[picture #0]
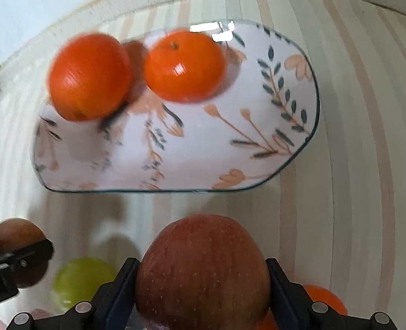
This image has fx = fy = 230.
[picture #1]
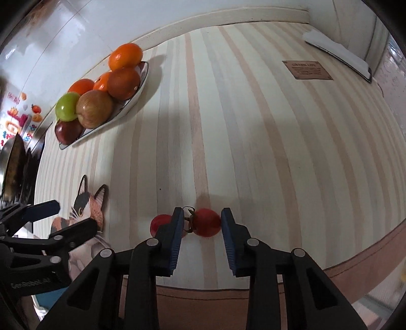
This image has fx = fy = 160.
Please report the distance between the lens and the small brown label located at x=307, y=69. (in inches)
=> approx. 6.2 inches
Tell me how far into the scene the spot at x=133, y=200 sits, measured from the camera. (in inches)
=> approx. 6.8 inches
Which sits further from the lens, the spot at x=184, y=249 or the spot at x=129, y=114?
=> the spot at x=129, y=114
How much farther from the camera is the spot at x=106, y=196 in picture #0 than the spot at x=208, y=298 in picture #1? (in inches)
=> 2.9 inches
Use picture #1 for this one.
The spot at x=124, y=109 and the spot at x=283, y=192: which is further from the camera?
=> the spot at x=124, y=109
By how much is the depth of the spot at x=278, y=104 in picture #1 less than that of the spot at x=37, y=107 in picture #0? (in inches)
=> 4.4 inches
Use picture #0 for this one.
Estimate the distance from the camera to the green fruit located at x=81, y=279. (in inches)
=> approx. 4.9 inches
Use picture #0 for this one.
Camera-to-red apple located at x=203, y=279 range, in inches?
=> approx. 2.9 inches
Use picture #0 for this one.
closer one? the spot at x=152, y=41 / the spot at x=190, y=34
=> the spot at x=190, y=34
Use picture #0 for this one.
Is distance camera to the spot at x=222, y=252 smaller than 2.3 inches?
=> no
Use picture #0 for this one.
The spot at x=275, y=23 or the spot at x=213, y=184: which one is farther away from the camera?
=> the spot at x=275, y=23
